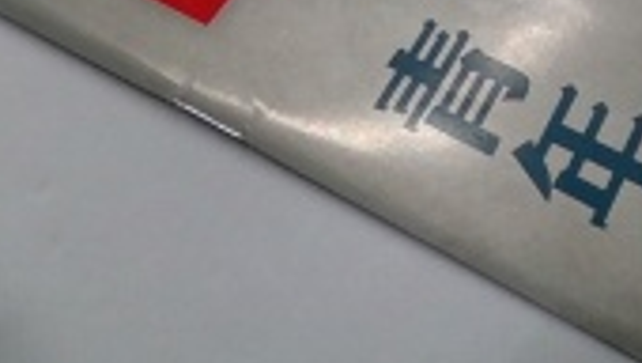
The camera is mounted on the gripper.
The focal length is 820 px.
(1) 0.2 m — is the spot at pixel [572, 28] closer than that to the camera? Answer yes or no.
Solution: yes
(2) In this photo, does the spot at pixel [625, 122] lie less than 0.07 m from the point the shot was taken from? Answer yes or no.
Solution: no
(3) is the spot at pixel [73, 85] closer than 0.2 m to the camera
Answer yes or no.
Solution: yes
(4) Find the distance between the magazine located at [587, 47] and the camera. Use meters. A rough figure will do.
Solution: 0.12 m
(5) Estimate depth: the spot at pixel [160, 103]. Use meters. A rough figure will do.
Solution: 0.11 m
